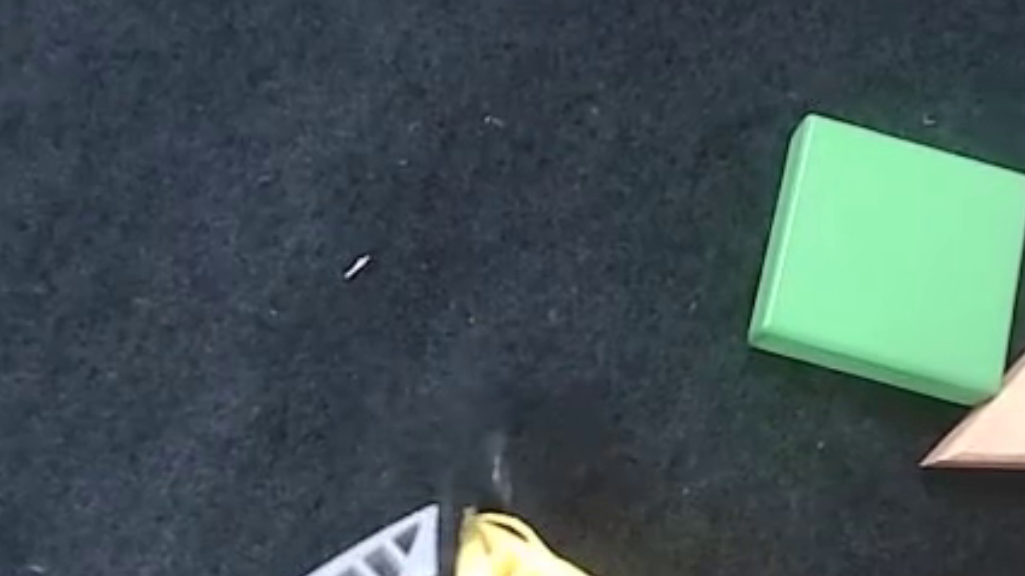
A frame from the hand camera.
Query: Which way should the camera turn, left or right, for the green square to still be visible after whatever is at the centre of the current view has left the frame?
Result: right
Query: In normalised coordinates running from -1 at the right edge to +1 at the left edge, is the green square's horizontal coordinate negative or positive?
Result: negative
